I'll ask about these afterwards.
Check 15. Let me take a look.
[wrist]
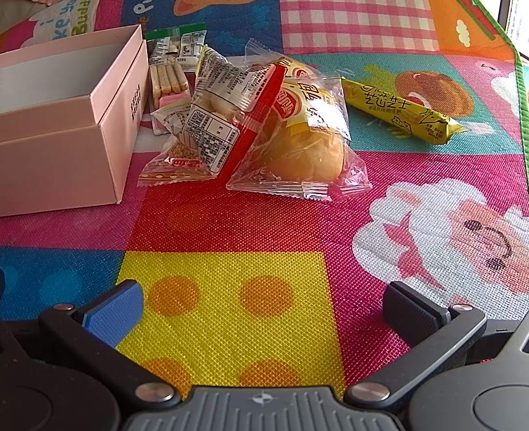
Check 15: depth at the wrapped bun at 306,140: 187 mm.
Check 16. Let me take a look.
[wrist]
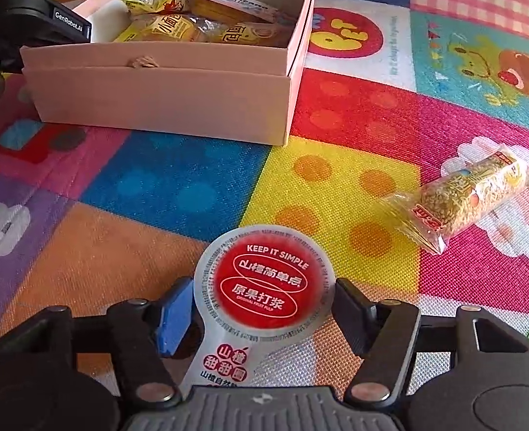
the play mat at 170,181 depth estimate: 216 mm.
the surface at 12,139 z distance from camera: 238 mm.
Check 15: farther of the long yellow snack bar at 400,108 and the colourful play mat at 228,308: The long yellow snack bar.
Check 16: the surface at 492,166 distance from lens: 195 mm.
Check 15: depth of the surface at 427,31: 383 mm.
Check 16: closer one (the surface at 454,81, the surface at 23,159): The surface at 23,159.
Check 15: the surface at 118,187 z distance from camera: 202 mm.
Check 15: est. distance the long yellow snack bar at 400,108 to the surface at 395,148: 40 mm.
